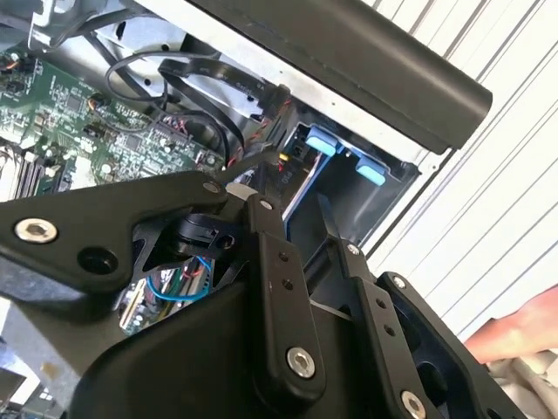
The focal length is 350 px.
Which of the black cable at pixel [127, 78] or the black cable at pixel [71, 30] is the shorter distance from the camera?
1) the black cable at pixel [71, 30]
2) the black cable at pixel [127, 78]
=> 1
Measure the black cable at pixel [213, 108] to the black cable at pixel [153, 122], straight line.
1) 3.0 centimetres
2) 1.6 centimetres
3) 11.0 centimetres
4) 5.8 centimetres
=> 3
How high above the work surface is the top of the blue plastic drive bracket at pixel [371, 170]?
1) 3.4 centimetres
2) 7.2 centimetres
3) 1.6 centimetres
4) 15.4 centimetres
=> 4
